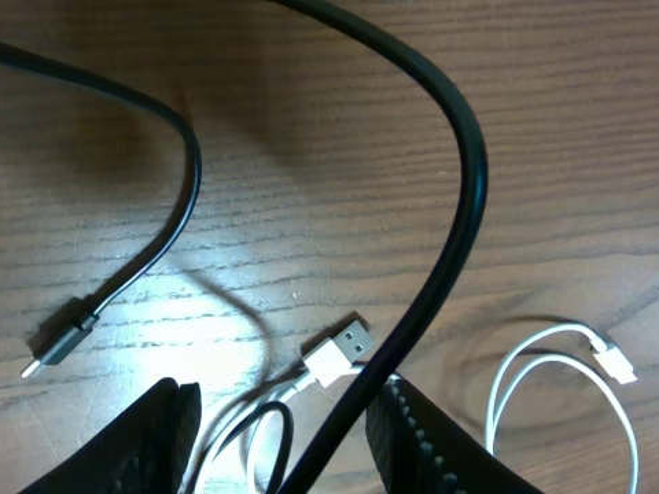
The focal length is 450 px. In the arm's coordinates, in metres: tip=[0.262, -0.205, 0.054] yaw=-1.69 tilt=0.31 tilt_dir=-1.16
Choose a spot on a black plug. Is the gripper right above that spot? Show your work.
Black plug: at (66, 327)
Spot straight below the gripper: (231, 290)
Error right in the image ≈ -0.053 m
Error up in the image ≈ -0.007 m
Image right, in the arm's axes = (cos(yaw), sin(yaw)) = (cos(-1.69), sin(-1.69)) = (-0.119, -0.993)
Image up, in the arm's axes = (-sin(yaw), cos(yaw)) = (0.993, -0.119)
Move = error right * image right + error up * image up = -0.053 * (-0.119, -0.993) + (-0.007) * (0.993, -0.119) = (-0.001, 0.053) m
Goal = tip + move = (0.262, -0.205) + (-0.001, 0.053) = (0.261, -0.152) m
Length of the move = sqrt((-0.001)^2 + 0.053^2) = 0.053 m
Lined up (within 0.02 m)? 0.053 >= 0.02, so no
